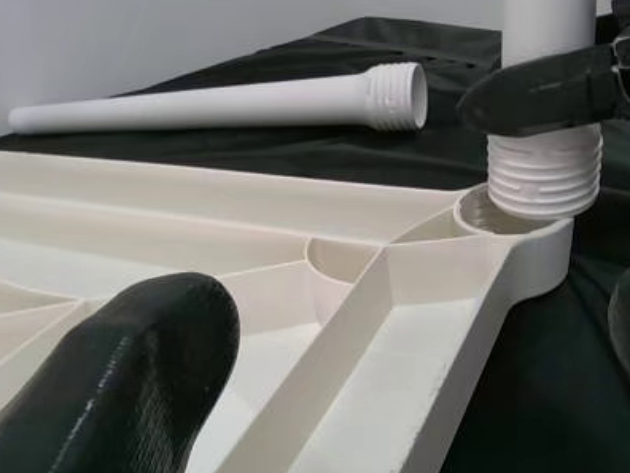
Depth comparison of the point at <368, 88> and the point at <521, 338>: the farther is the point at <368, 88>.
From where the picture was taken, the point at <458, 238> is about 24.5 centimeters away.
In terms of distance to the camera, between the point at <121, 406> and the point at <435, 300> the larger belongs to the point at <435, 300>.
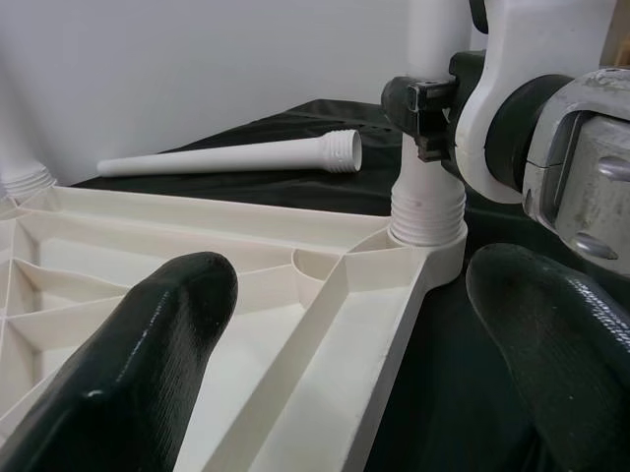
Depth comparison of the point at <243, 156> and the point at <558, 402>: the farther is the point at <243, 156>.
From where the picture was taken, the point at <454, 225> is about 26.3 centimeters away.
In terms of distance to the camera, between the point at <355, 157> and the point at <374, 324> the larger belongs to the point at <355, 157>.
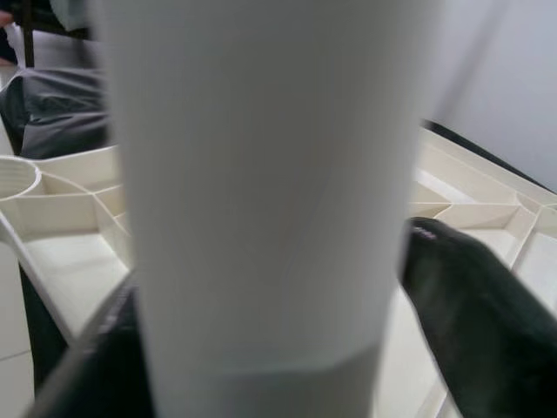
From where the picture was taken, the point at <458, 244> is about 7.1 centimeters away.
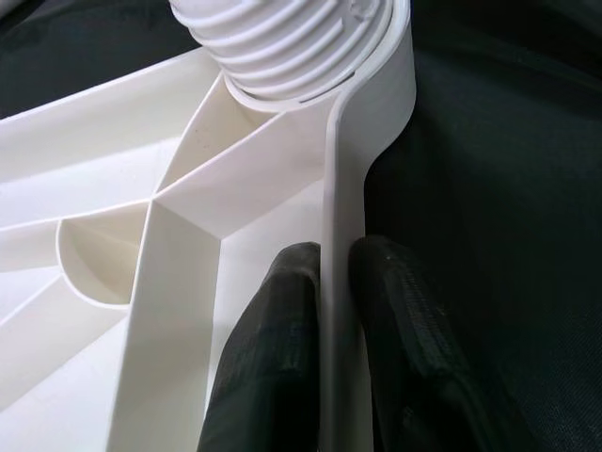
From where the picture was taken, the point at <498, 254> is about 10.3 centimeters away.
